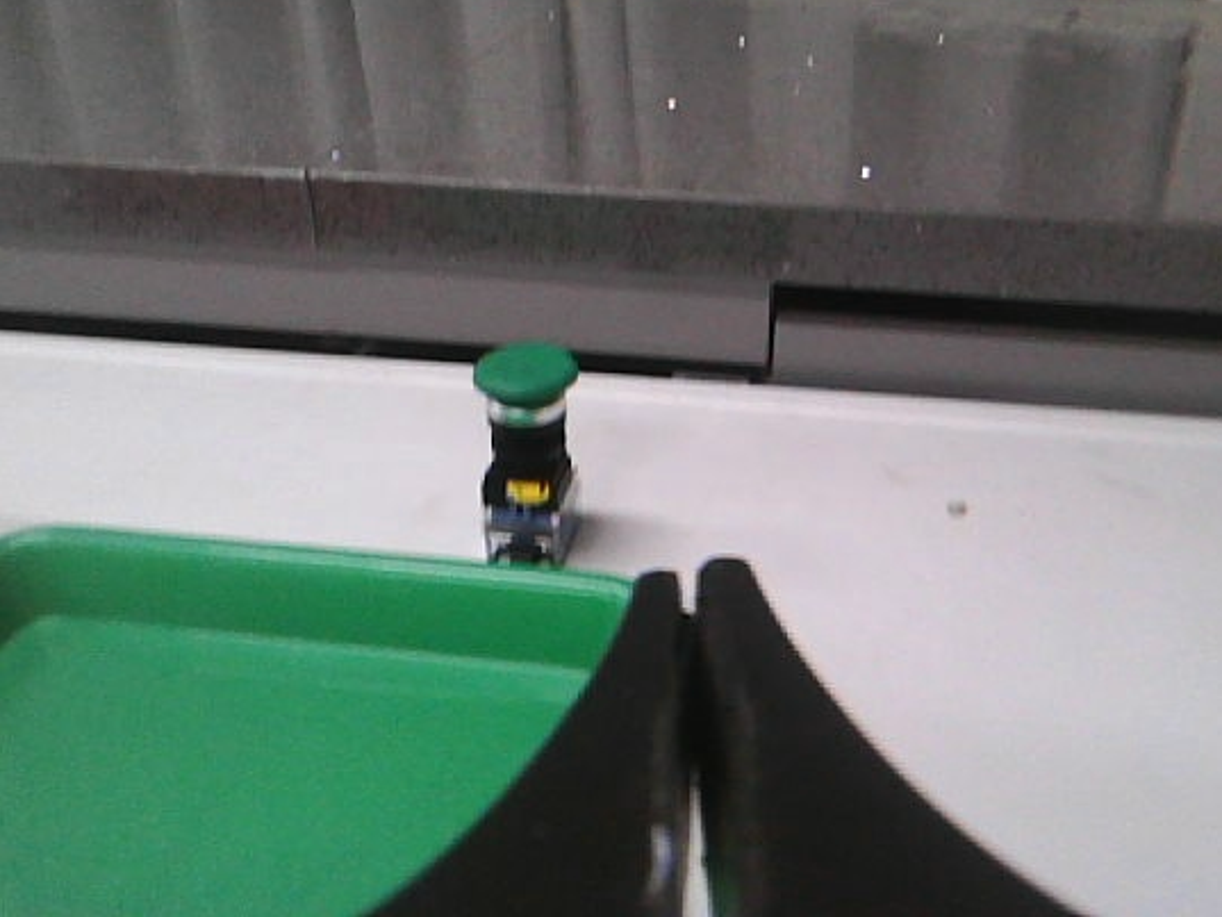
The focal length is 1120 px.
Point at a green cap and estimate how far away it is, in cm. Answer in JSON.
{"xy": [524, 376], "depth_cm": 39.9}
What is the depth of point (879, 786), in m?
0.073
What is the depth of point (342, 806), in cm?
32.4
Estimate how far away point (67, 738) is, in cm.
34.5
